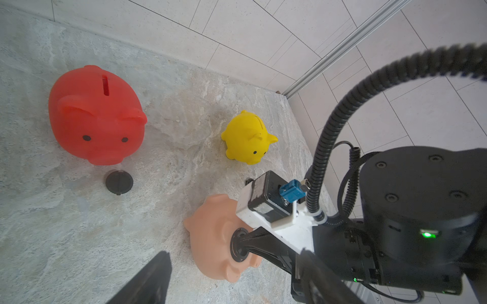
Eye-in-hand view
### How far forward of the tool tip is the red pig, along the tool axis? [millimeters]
131

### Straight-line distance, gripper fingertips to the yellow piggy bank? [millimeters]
295

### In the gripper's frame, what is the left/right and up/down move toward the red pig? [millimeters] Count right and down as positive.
(-157, -42)

